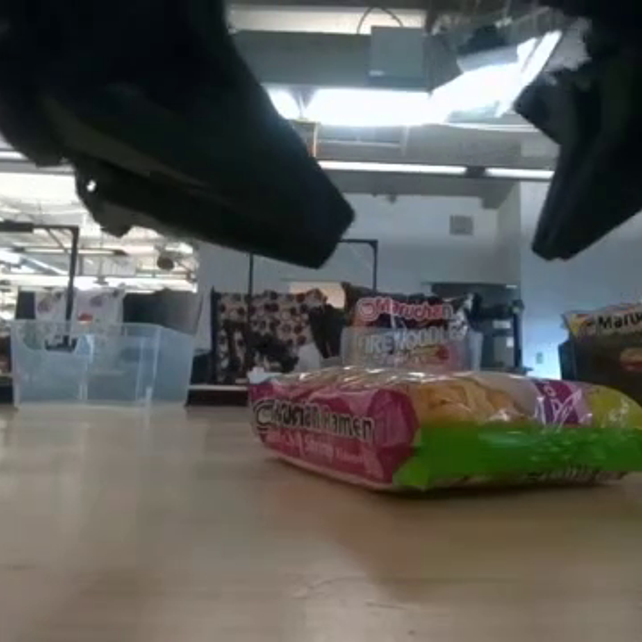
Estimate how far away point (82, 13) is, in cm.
12.9
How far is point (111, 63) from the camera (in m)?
0.131
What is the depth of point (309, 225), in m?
0.163
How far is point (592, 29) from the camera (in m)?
0.265
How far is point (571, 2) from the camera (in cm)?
25.1
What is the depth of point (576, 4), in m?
0.251
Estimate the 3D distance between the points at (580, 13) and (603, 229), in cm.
9.9
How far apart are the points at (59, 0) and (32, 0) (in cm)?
0.7
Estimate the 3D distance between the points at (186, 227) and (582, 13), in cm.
19.9
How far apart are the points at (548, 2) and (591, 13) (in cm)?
2.0
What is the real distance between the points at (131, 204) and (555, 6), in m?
0.202
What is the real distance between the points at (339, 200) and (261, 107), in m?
0.032
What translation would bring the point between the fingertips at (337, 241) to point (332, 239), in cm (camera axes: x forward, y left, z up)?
-1.7, 0.1, -0.2
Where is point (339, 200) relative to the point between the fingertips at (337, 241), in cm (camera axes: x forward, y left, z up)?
-1.7, -0.1, 0.9
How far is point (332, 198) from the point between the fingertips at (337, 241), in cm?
2.0
